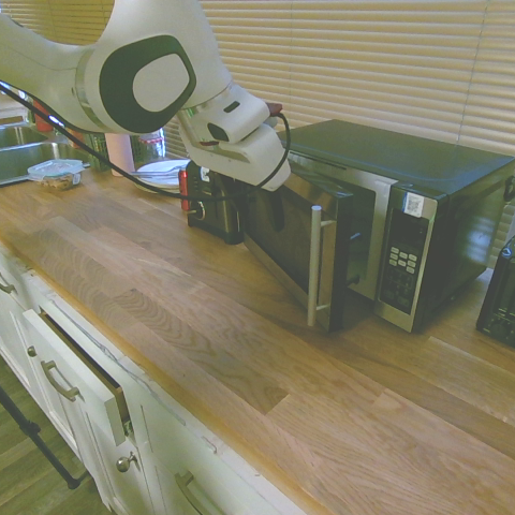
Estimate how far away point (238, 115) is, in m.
0.491
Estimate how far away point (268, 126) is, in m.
0.510
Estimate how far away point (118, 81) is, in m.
0.403
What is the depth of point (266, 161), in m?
0.510
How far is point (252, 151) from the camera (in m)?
0.498
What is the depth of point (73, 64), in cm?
43.8
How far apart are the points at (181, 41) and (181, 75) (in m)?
0.036
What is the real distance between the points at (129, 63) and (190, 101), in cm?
9.9
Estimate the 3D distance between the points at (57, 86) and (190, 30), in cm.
15.8
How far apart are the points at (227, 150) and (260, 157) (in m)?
0.073
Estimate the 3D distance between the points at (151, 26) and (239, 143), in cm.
14.8
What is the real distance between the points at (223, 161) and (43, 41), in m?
0.241
